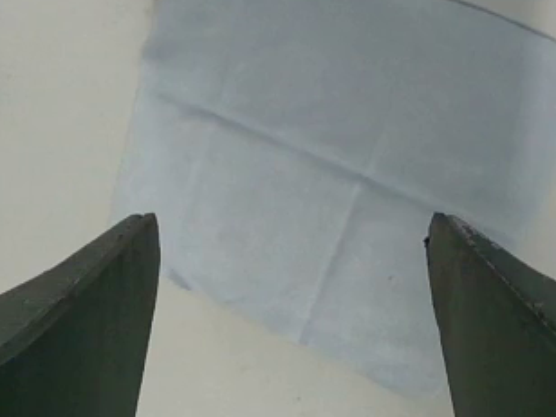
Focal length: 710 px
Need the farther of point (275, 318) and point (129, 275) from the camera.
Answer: point (275, 318)
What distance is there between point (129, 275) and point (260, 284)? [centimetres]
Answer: ~13.8 cm
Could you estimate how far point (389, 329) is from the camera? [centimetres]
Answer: ~25.0 cm
